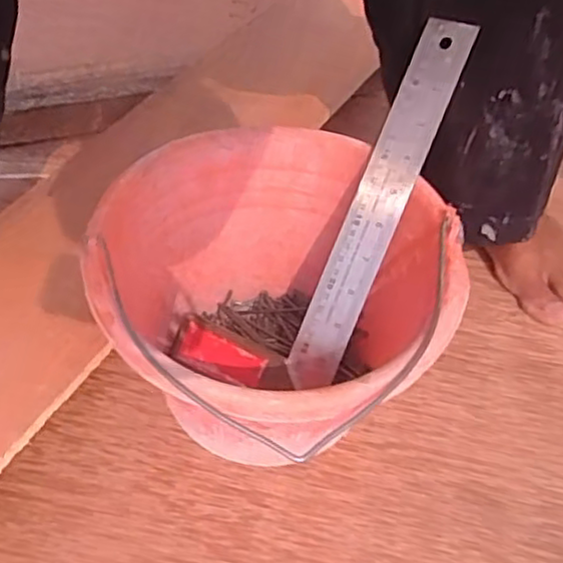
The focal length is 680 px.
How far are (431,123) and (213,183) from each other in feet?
0.548

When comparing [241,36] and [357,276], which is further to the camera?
[241,36]

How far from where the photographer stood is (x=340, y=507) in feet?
1.604

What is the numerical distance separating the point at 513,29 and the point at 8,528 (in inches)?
18.64

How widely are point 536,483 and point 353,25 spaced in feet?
1.852

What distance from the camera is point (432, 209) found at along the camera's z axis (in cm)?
47.0

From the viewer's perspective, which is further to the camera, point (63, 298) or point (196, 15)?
point (196, 15)

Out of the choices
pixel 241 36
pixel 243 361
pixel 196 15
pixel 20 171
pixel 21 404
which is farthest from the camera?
pixel 196 15

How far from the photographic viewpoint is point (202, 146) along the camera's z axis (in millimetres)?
505

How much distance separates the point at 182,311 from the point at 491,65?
0.975ft

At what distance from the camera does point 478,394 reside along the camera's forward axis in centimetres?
56.1

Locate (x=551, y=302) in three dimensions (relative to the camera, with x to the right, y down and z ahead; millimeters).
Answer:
(235, 18, 616)

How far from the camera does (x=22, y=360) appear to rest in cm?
48.3

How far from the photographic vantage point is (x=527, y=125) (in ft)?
1.624

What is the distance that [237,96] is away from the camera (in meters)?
0.714

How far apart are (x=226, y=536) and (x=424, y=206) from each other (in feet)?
0.864

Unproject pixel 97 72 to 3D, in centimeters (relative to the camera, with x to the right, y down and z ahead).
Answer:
(-20.7, -23.6, 75.4)

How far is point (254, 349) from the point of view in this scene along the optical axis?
20.13 inches

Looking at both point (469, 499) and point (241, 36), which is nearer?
point (469, 499)

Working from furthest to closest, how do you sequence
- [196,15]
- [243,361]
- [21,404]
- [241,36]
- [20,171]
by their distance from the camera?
[196,15] > [241,36] > [20,171] > [243,361] > [21,404]

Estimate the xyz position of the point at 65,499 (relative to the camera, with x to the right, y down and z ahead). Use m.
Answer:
(-0.154, 0.155, 0.478)

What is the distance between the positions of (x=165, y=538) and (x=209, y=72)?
490 millimetres

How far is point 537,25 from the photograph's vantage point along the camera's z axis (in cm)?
43.6
